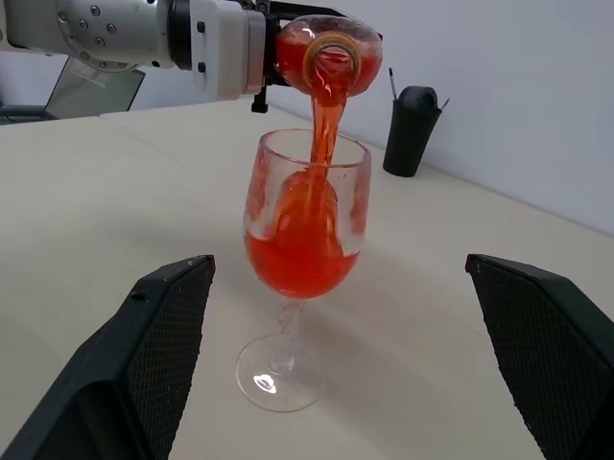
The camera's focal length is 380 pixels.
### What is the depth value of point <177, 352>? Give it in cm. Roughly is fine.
8 centimetres.

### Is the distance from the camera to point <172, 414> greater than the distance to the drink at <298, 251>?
No.

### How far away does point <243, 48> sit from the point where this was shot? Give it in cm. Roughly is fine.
20 centimetres.

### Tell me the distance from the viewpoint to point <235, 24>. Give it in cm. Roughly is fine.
19 centimetres.

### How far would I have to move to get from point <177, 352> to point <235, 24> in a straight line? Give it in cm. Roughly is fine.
18 centimetres.

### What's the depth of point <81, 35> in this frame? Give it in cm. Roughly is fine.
24 centimetres.

